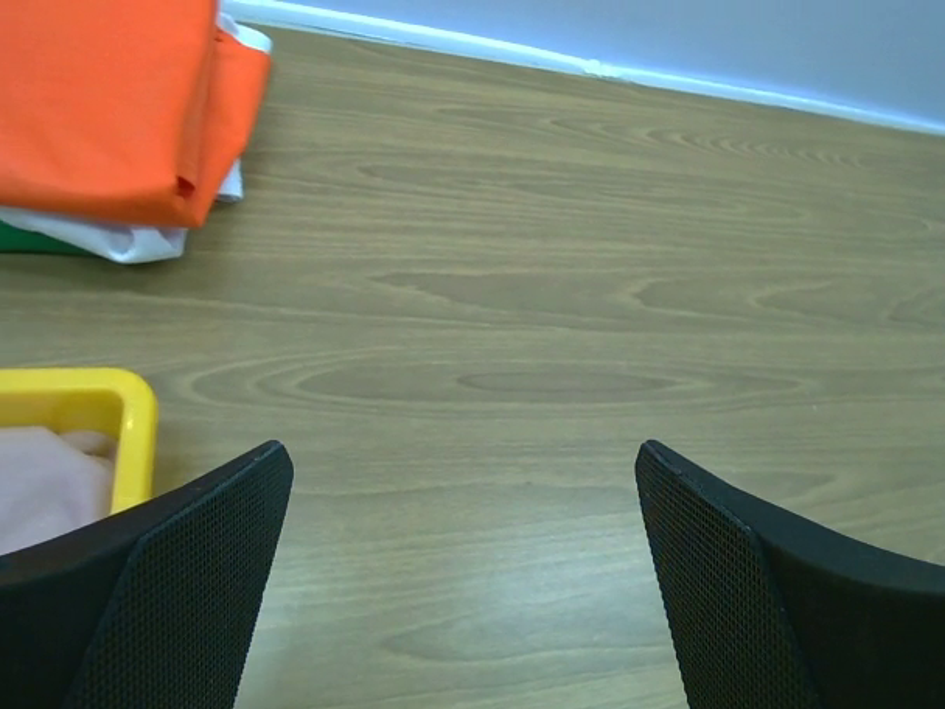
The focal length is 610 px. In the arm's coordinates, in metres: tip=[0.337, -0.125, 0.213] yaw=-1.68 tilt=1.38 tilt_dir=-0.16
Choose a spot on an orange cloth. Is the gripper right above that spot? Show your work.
Orange cloth: pixel (125, 104)
Going straight down, the gripper lands at: (376, 591)
Error right in the image ≈ -0.160 m
Error up in the image ≈ 0.225 m
Image right, in the arm's axes = (cos(yaw), sin(yaw)) = (cos(-1.68), sin(-1.68)) = (-0.109, -0.994)
Image up, in the arm's axes = (-sin(yaw), cos(yaw)) = (0.994, -0.109)
Move = error right × image right + error up × image up = -0.160 × (-0.109, -0.994) + 0.225 × (0.994, -0.109) = (0.241, 0.135) m
Goal = tip + move = (0.337, -0.125) + (0.241, 0.135) = (0.578, 0.010) m
Distance to move = √(0.241² + 0.135²) = 0.276 m
Lined up (within 0.02 m)? 0.276 ≥ 0.02, so no
